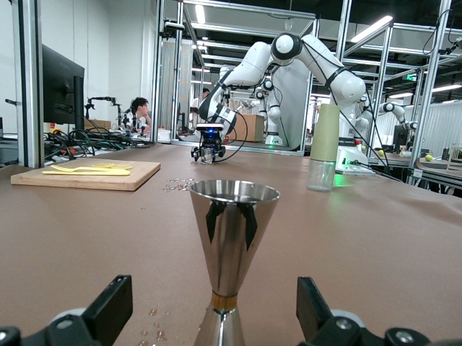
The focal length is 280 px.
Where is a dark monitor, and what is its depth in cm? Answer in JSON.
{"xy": [63, 76], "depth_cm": 127.7}
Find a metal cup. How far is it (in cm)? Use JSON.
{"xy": [233, 210], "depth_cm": 12.4}
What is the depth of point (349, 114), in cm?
117.7
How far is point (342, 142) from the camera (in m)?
1.186
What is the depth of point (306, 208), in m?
0.571
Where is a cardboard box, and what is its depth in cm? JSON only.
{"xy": [255, 122], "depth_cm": 340.7}
